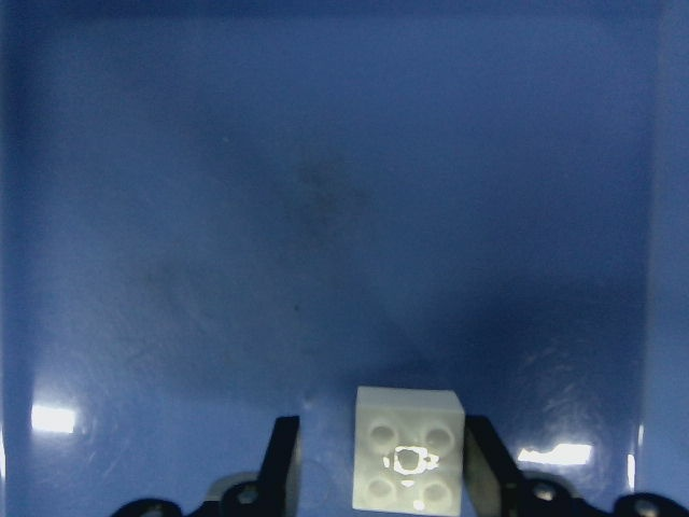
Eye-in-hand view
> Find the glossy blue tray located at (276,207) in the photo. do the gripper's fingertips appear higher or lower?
lower
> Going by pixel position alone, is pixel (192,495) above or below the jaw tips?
below
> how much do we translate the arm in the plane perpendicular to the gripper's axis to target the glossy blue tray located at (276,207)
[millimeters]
left 37 / up 74
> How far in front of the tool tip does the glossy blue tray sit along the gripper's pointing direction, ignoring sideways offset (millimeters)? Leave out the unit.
18
